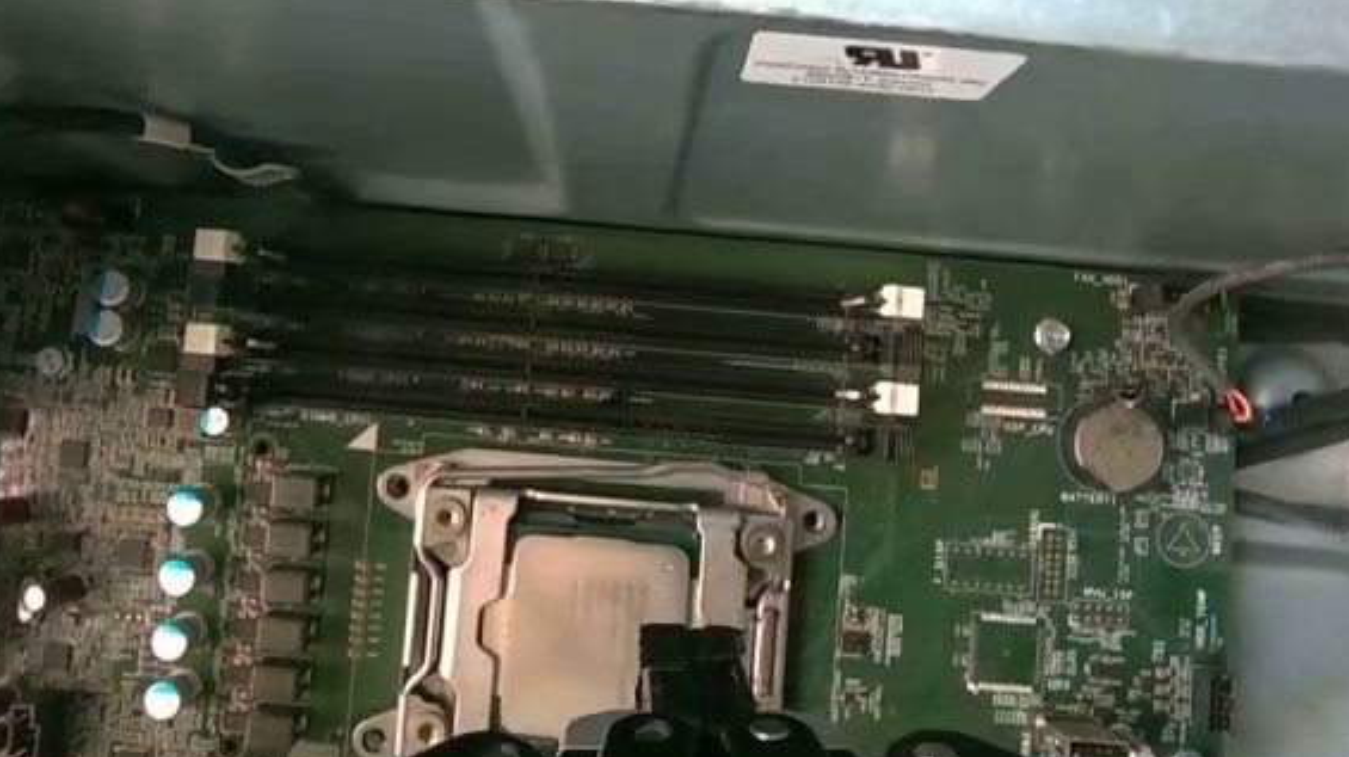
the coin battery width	0.023 m
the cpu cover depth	0.210 m
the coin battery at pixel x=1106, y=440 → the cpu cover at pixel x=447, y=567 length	0.149 m
